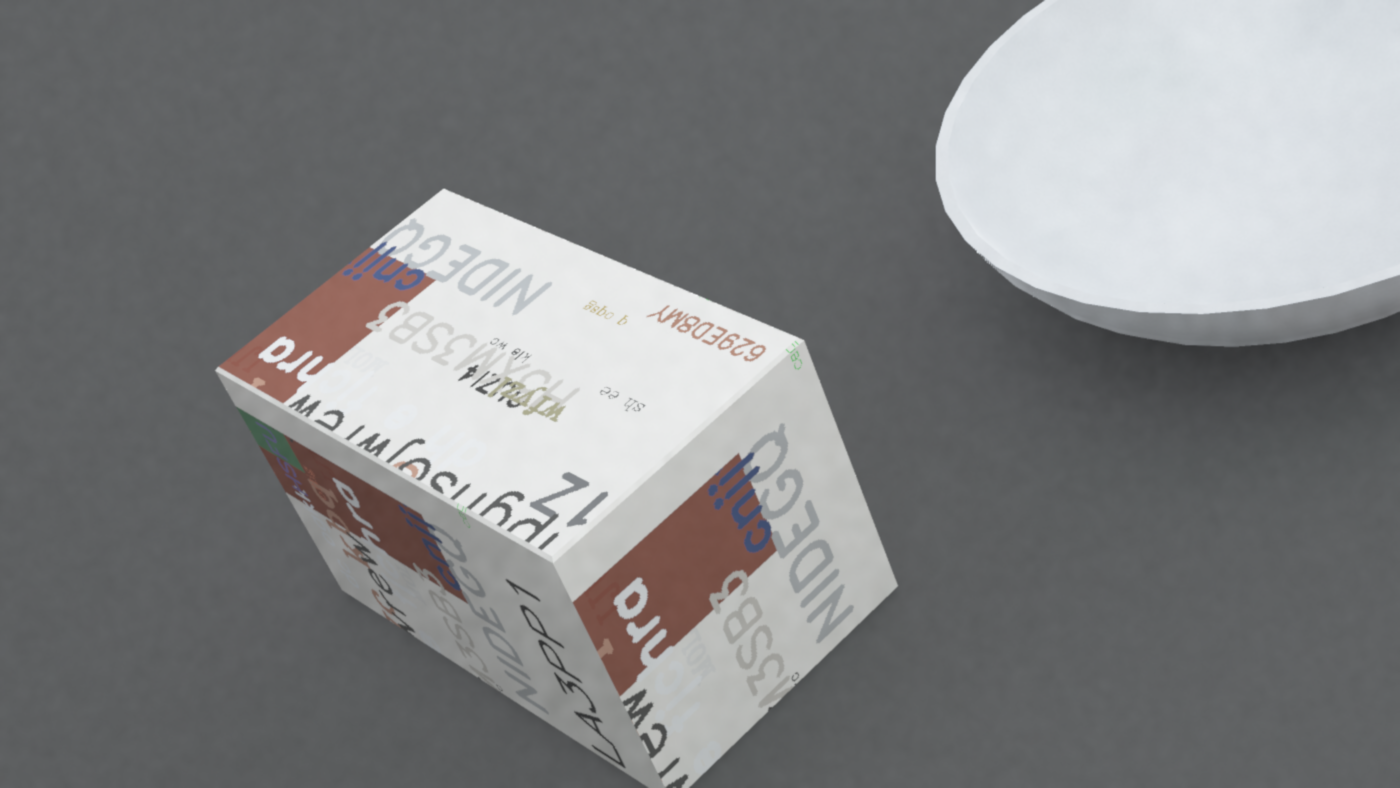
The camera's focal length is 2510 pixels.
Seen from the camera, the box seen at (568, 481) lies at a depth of 48.8 cm.
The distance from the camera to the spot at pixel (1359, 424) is 53.6 cm.
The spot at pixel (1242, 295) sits 57.3 cm from the camera.
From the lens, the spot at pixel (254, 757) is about 56.8 cm away.
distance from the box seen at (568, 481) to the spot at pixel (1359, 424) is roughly 17.4 cm
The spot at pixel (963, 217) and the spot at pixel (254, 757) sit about 20.3 cm from each other.
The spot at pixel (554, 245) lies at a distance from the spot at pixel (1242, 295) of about 15.8 cm.
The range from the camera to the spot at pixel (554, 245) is 55.2 cm.
